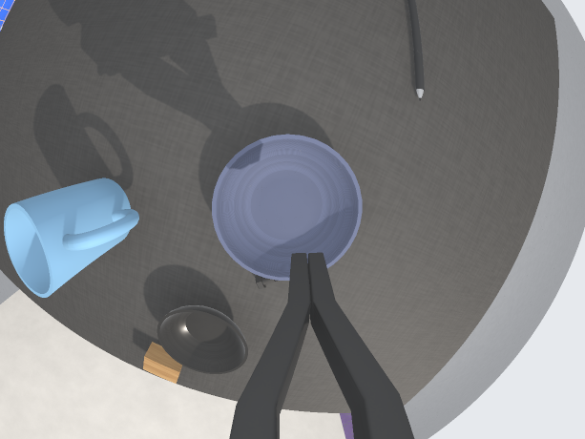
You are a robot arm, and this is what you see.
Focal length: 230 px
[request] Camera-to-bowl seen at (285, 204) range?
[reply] about 18.6 centimetres
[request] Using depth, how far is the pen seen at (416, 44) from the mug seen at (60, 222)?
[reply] about 30.7 centimetres
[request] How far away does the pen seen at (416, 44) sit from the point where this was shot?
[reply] about 14.9 centimetres
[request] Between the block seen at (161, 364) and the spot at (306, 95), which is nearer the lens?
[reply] the spot at (306, 95)
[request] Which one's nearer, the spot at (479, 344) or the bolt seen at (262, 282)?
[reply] the bolt seen at (262, 282)
